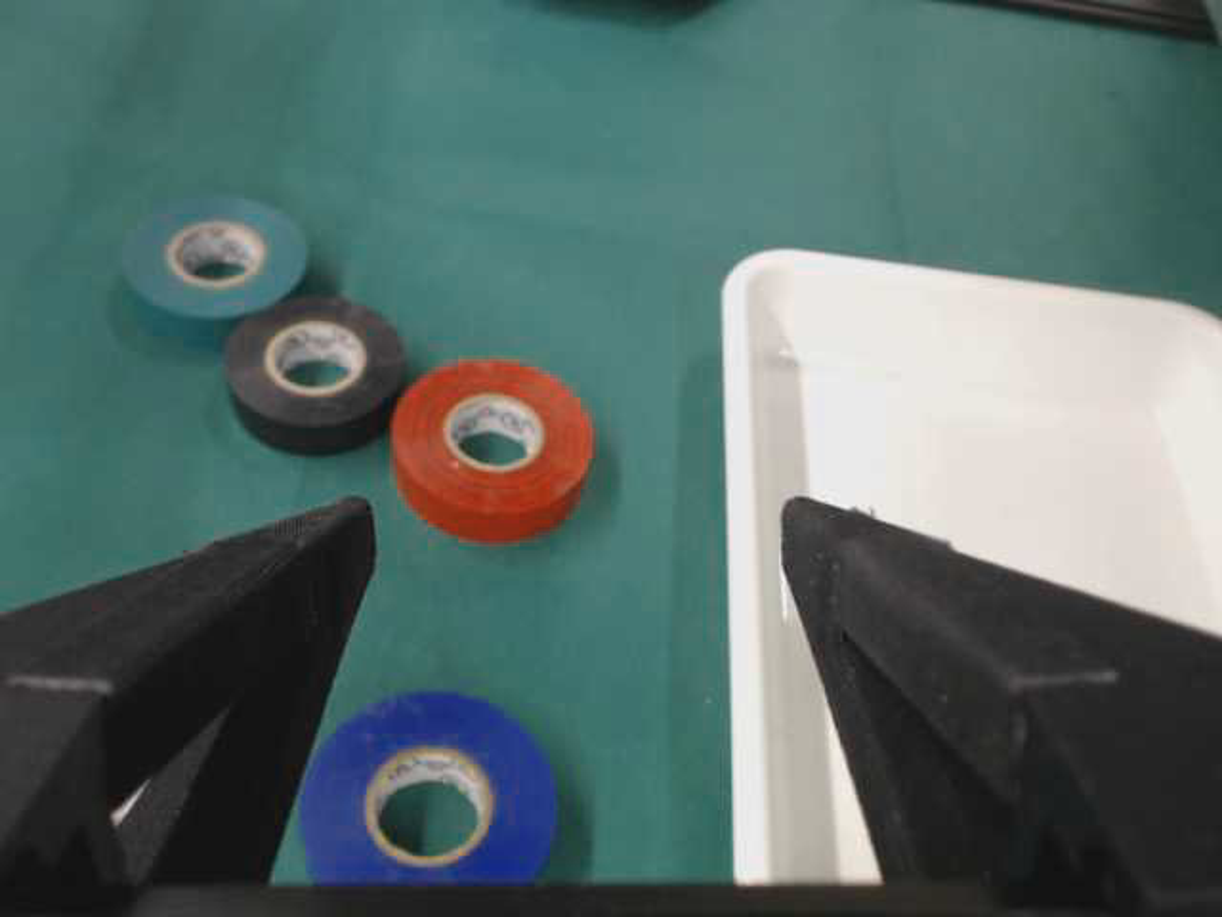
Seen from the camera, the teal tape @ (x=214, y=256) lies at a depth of 500 millimeters.
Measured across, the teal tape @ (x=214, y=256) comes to 68 millimeters.
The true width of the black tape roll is 63 millimeters.
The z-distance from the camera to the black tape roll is 440 millimeters.
